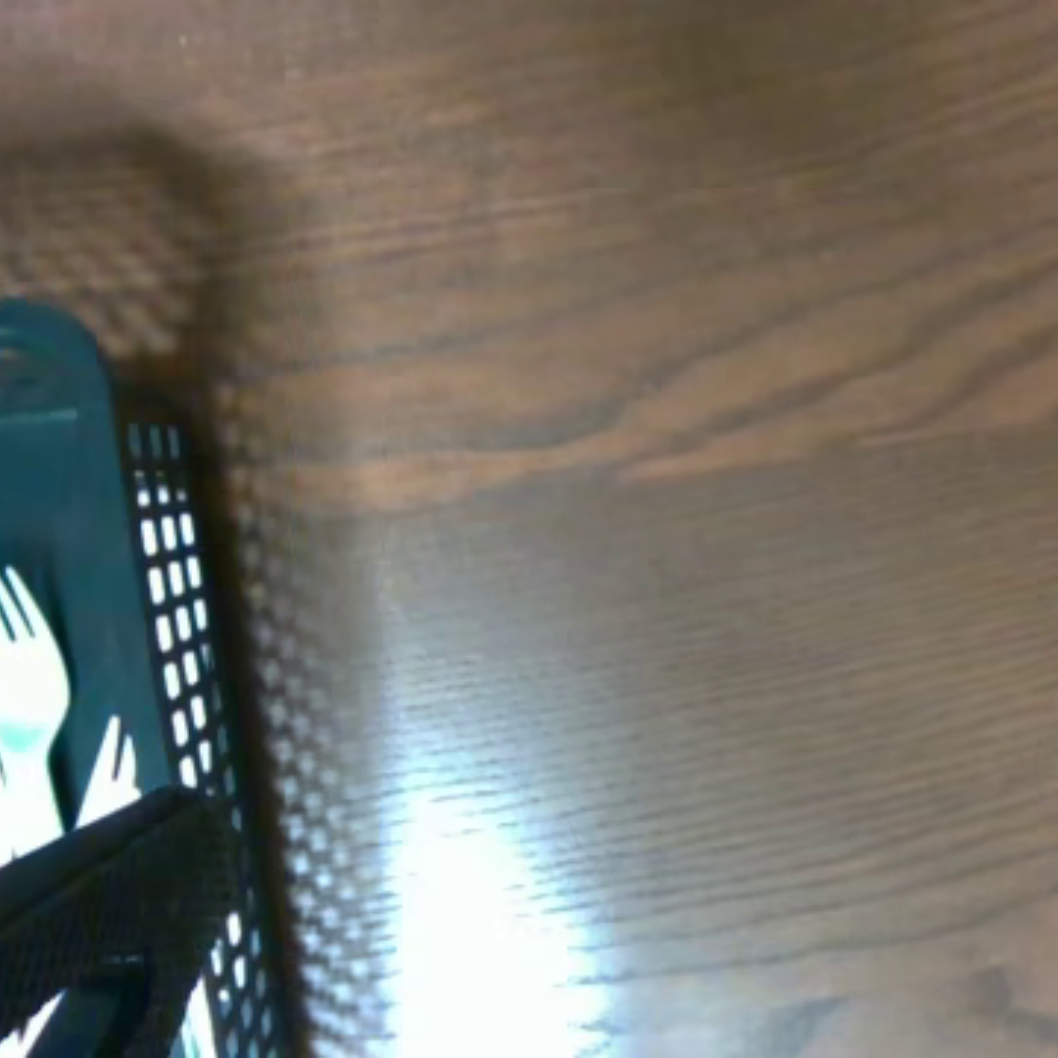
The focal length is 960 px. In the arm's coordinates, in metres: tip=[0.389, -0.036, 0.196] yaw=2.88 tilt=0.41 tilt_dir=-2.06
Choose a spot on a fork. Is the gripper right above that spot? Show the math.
Fork: pixel (19, 671)
Going straight down, the gripper lands at: (593, 619)
Offset right in the picture ≈ -0.169 m
Offset up in the picture ≈ -0.013 m
Picture right, in the arm's axes = (cos(yaw), sin(yaw)) = (cos(2.88), sin(2.88)) = (-0.966, 0.259)
Picture up, in the arm's axes = (-sin(yaw), cos(yaw)) = (-0.259, -0.966)
Move = offset right × picture right + offset up × picture up = -0.169 × (-0.966, 0.259) + (-0.013) × (-0.259, -0.966) = (0.167, -0.031) m
Target = tip + move = (0.389, -0.036) + (0.167, -0.031) = (0.556, -0.067) m
Distance to move = √(0.167² + (-0.031)²) = 0.170 m
Lined up (within 0.02 m)? 0.170 ≥ 0.02, so no
